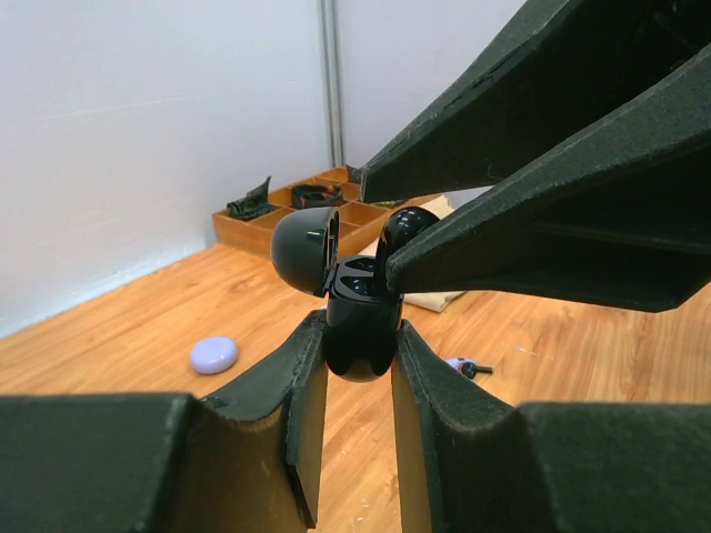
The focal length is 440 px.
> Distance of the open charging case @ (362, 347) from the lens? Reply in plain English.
It's roughly 114 mm from the lens.
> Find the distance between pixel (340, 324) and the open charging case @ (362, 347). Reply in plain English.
I get 8 mm.
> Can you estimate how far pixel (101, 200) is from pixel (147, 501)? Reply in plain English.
About 686 mm, straight-line.
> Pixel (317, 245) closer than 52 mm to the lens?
No
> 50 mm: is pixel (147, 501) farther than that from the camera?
No
